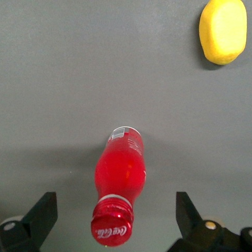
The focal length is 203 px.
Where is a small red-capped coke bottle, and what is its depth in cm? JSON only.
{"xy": [119, 181], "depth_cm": 15.6}
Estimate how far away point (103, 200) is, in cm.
13.0
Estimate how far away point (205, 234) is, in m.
0.088
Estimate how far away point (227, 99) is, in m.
0.296
